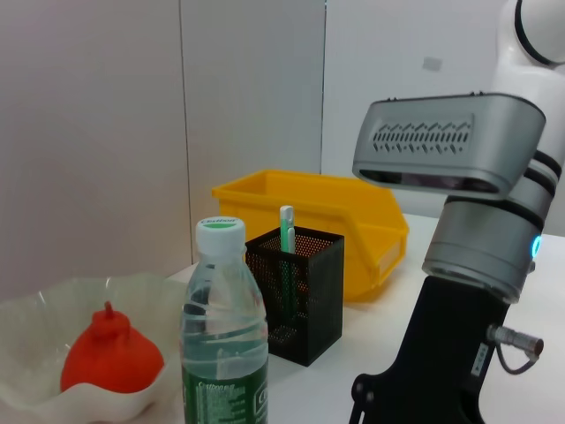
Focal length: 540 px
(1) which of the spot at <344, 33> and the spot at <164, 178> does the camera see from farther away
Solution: The spot at <344, 33>
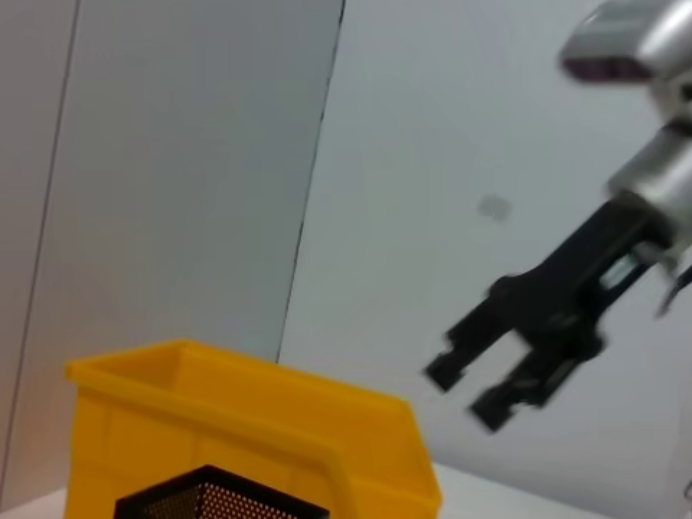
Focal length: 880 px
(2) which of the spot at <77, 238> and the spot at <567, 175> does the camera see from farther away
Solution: The spot at <567, 175>
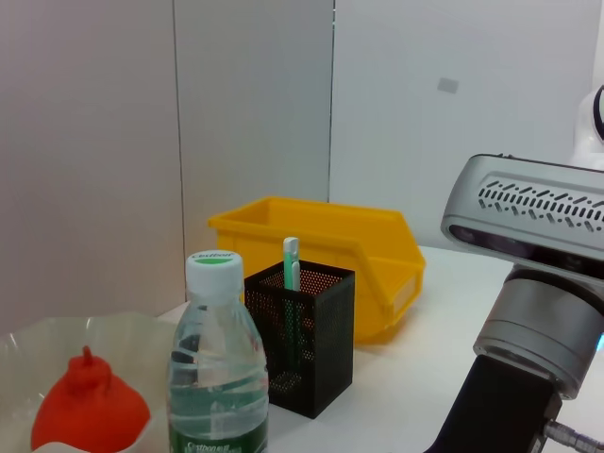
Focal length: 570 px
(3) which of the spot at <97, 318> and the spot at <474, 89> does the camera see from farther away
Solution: The spot at <474, 89>
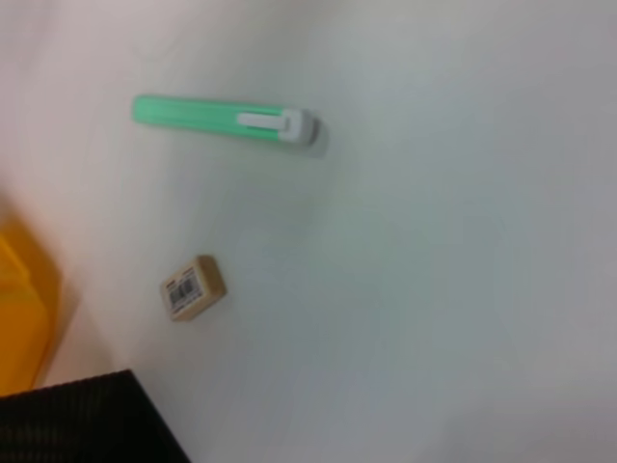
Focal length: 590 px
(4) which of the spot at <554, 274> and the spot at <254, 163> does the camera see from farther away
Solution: The spot at <254, 163>
